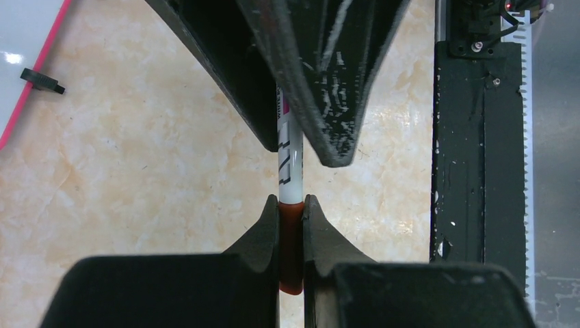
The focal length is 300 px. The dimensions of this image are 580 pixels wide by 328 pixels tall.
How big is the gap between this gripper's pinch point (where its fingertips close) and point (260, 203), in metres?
0.22

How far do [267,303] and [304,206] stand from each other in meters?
0.06

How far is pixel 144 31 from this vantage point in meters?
0.38

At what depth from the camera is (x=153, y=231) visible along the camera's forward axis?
354mm

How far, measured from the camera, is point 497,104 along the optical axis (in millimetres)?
389

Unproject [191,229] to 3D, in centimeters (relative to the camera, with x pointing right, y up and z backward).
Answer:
(-12.4, -8.0, -35.7)

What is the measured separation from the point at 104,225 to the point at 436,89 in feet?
1.49

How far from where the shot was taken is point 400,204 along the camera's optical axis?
1.225 feet

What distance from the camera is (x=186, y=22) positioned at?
0.09 metres

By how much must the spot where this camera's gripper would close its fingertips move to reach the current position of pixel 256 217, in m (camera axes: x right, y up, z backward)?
(-0.047, -0.046, -0.213)

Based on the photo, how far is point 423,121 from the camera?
38.6 cm

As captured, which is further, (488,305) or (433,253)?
(433,253)

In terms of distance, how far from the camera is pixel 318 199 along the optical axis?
0.37m

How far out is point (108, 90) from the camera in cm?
36.9

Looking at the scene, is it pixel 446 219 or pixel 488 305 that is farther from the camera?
pixel 446 219

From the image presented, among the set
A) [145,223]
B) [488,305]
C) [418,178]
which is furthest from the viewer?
[418,178]

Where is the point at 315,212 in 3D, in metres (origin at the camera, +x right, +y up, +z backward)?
(0.008, -0.020, -0.120)

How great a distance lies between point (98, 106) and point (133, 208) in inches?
5.31

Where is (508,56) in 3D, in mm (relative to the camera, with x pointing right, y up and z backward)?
(290, 146, -397)

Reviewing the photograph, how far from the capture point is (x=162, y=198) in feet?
1.18

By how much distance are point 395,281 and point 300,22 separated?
0.06 meters

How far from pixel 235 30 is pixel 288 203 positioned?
2.63 inches

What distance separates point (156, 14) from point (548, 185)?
55.8 centimetres

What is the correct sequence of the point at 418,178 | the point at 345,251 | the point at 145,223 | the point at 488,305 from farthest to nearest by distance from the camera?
the point at 418,178, the point at 145,223, the point at 345,251, the point at 488,305

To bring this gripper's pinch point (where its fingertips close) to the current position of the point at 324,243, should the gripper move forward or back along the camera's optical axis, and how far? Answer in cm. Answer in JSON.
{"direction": "back", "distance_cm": 6.0}

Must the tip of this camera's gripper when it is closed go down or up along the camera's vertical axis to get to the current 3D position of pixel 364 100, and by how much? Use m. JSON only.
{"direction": "up", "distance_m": 0.041}

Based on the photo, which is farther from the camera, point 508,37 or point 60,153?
point 508,37
